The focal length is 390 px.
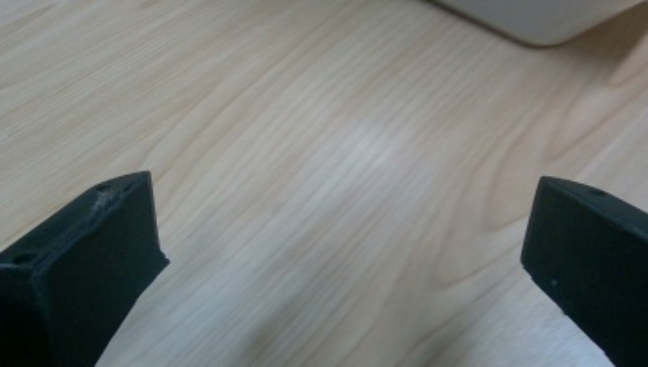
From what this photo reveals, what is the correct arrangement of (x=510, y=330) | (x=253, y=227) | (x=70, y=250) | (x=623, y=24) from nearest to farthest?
1. (x=70, y=250)
2. (x=510, y=330)
3. (x=253, y=227)
4. (x=623, y=24)

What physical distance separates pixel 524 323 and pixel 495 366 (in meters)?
0.016

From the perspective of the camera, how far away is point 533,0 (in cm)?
16.4

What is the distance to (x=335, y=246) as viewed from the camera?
0.138 m

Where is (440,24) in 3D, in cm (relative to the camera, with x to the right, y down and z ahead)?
(5.9, -8.0, 19.6)

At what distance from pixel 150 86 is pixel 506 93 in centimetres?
16.7

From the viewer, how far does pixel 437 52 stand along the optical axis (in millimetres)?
185

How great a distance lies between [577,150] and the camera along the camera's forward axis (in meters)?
0.151

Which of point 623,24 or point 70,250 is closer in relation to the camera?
point 70,250

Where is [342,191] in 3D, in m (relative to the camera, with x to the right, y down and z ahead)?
(0.007, 0.003, 0.149)

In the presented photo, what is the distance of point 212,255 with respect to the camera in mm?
139

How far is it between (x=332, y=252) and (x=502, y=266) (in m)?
0.057

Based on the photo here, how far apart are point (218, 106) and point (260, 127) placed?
26 mm

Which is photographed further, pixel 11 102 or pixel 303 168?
pixel 11 102

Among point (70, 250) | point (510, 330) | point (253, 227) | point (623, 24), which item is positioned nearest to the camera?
point (70, 250)

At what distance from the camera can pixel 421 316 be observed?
0.124 meters

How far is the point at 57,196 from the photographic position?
0.158 m

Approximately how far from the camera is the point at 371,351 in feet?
0.392

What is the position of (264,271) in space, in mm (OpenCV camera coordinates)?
(-21, 31, 135)

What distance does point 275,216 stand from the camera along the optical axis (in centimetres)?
14.5

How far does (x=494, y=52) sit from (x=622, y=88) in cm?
5.3

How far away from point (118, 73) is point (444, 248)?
0.588 feet

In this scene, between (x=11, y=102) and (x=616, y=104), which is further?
(x=11, y=102)
